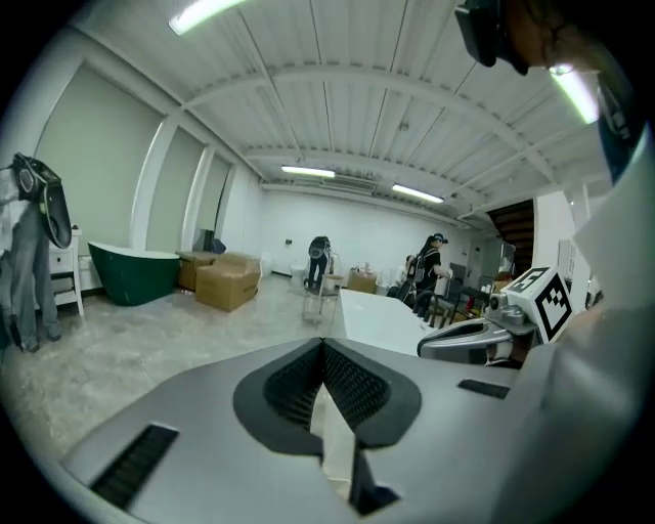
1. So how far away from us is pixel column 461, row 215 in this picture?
3685 millimetres
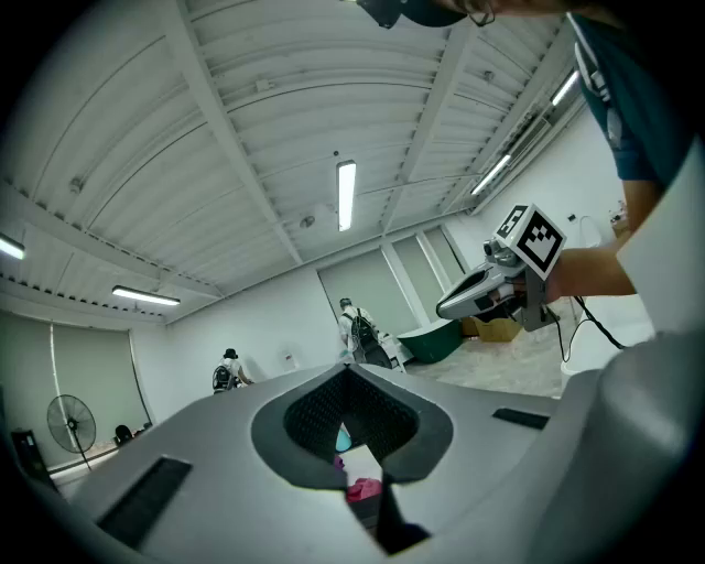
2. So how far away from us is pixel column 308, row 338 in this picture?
3249 millimetres
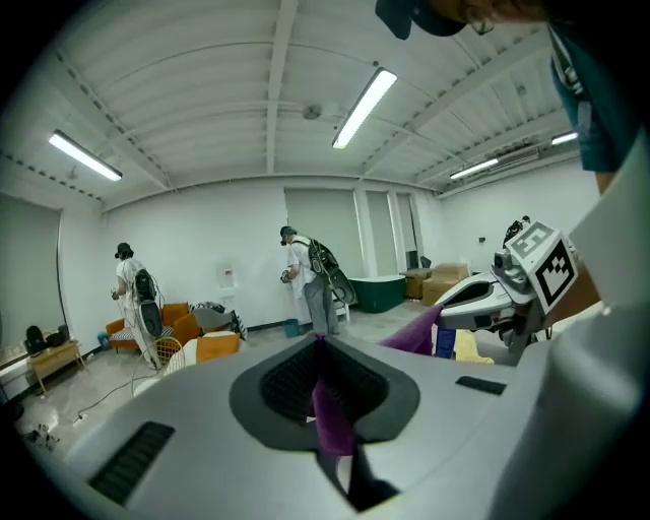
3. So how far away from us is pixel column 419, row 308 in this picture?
2553 millimetres
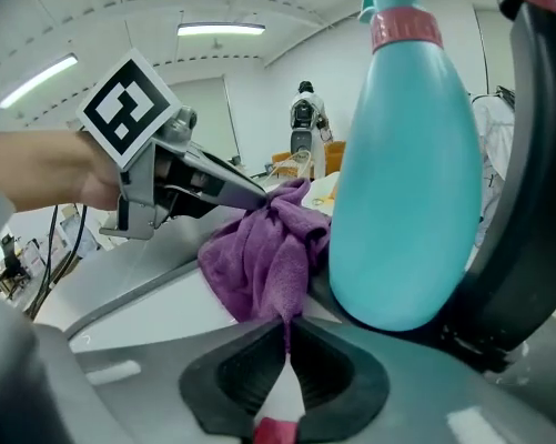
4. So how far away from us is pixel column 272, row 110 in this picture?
3922 millimetres
